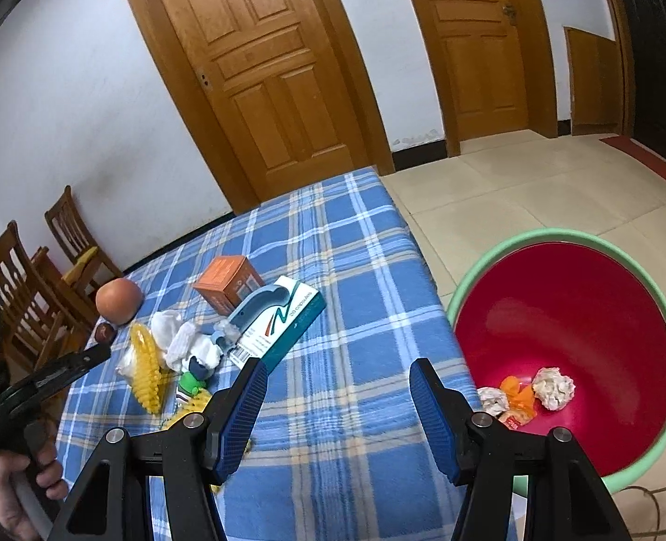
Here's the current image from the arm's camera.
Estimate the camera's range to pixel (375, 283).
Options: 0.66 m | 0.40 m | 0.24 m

0.24 m

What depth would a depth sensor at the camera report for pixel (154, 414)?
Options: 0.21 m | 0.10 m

0.21 m

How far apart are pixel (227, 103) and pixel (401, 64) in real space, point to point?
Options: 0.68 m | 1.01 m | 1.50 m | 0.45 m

1.01 m

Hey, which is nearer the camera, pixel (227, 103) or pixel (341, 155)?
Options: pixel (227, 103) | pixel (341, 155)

pixel (227, 103)

